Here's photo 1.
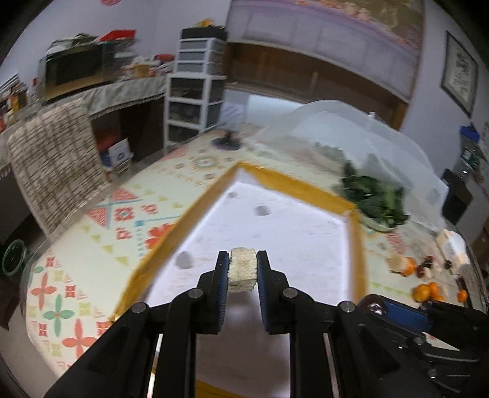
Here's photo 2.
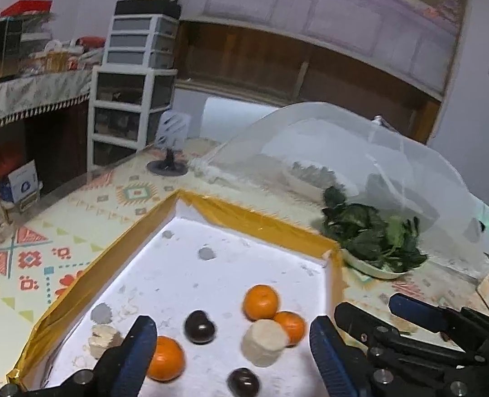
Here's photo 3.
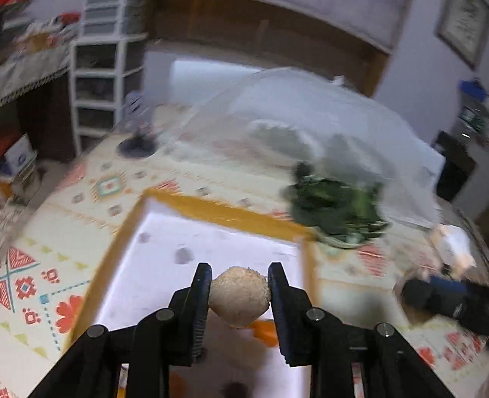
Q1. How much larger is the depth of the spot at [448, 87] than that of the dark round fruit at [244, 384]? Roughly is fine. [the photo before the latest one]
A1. ~991 millimeters.

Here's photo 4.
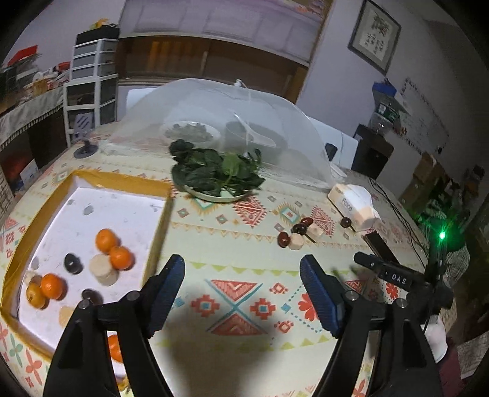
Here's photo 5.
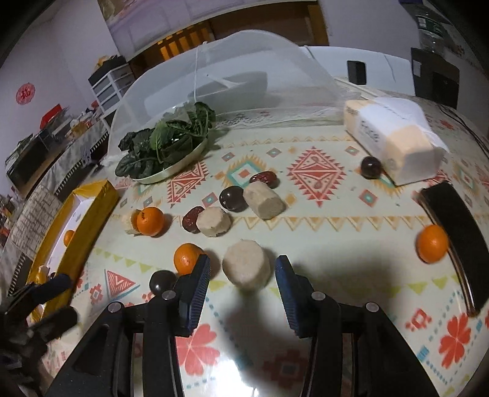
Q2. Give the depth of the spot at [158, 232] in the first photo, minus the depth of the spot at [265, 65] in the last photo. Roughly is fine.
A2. -54 millimeters.

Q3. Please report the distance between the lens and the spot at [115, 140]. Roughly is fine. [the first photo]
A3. ~1130 millimeters.

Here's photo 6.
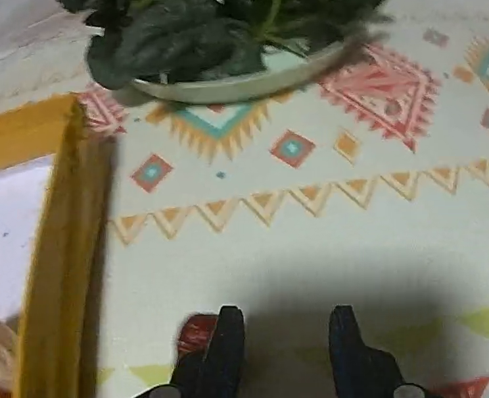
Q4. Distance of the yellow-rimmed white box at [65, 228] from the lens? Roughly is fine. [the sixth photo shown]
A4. ~150 millimeters.

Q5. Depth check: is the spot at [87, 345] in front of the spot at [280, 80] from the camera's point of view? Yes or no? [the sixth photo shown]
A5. Yes.

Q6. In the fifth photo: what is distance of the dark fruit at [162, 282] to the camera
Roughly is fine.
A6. ~148 millimeters.

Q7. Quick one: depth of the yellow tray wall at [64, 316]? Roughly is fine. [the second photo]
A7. ~179 millimeters.

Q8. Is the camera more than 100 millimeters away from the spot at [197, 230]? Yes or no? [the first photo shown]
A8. Yes.

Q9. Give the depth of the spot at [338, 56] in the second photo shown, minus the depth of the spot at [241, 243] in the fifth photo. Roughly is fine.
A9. 1233 millimeters.

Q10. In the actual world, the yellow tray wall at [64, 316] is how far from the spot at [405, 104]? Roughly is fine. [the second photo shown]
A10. ~1765 millimeters.

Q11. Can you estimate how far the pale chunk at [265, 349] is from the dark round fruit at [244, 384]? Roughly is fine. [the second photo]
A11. ~35 millimeters.

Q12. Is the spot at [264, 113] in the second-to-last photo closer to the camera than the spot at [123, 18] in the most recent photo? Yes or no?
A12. No.

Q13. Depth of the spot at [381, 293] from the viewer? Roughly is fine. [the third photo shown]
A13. ~315 millimeters.

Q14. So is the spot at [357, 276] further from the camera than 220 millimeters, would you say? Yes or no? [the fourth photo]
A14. Yes.

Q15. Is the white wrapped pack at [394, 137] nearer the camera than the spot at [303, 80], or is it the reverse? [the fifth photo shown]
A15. The white wrapped pack at [394, 137].

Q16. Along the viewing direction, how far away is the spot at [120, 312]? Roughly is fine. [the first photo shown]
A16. ~113 millimeters.

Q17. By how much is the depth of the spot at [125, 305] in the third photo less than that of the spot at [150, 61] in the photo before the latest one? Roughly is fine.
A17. 924 millimeters.

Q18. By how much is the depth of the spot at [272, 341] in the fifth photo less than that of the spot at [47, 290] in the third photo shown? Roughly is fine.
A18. 71 millimeters.

